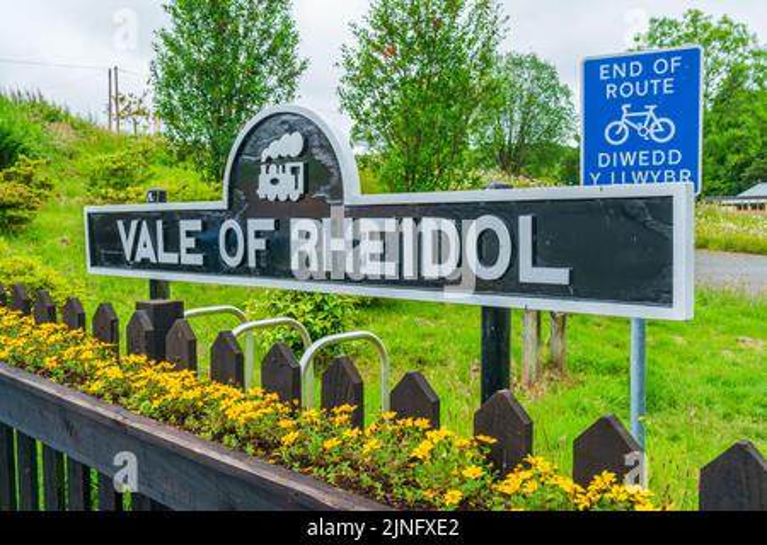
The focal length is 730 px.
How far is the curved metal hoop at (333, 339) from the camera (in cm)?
227.4
